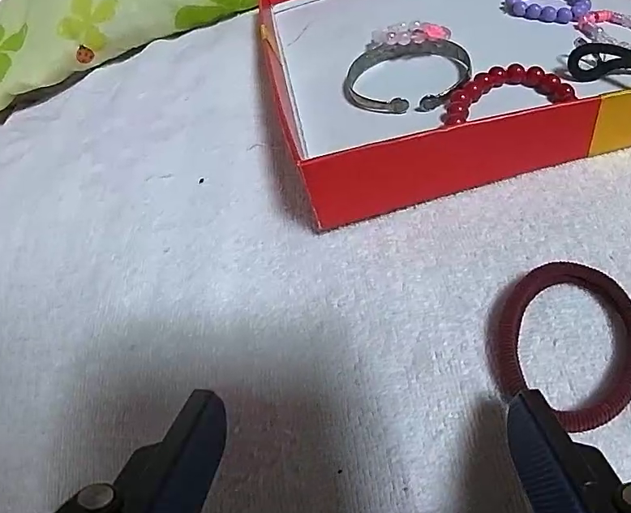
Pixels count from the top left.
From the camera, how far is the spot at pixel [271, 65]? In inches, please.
9.2 inches

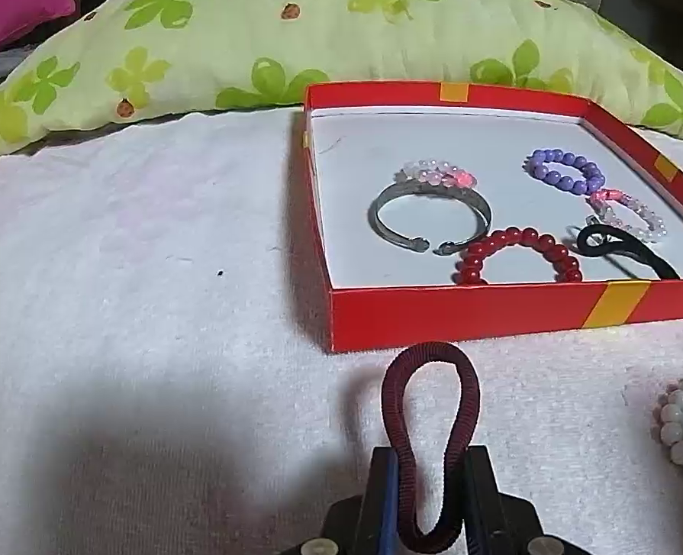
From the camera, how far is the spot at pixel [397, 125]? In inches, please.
14.0 inches

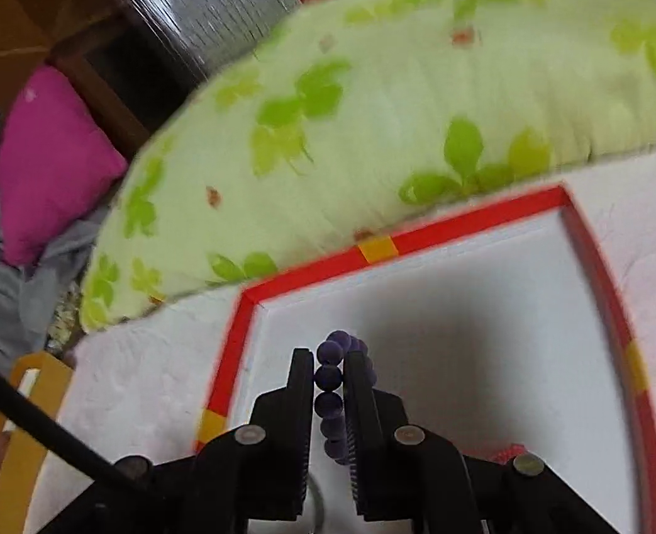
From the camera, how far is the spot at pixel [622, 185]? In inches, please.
8.5 inches

